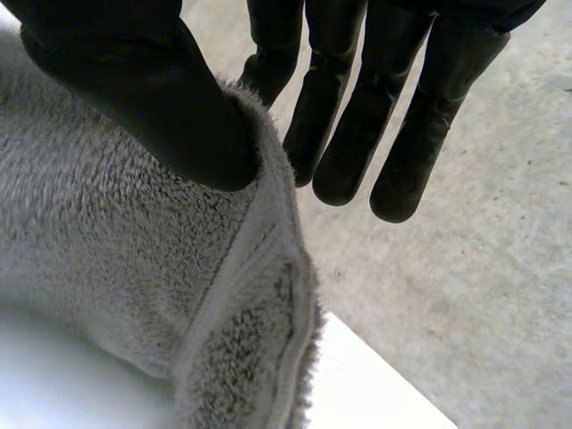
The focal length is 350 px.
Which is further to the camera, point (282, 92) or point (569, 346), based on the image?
point (282, 92)

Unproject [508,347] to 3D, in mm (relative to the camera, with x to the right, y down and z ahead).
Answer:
(393, 237, 609)

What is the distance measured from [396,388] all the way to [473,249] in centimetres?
28.5

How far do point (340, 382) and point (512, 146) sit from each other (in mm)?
486

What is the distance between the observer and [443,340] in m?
0.651

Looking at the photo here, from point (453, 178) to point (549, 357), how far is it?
13.30 inches

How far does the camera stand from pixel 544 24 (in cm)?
55.5

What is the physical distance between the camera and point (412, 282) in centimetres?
66.8

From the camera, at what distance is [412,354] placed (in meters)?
0.676

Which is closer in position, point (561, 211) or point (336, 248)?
point (561, 211)

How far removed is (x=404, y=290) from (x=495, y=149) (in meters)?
0.300

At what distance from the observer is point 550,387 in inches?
23.12

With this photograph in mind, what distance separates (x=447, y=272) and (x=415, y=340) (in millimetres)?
149

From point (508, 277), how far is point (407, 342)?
21.9 centimetres

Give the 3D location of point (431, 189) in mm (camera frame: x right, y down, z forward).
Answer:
(272, -40, 644)

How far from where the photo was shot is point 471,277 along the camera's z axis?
626 millimetres

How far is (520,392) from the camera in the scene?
0.606m

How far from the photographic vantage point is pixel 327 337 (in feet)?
2.130

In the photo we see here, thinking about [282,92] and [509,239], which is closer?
[509,239]

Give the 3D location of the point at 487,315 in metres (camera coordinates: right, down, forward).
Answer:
(0.363, 0.185, 0.619)

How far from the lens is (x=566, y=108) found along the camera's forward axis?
55.2 centimetres
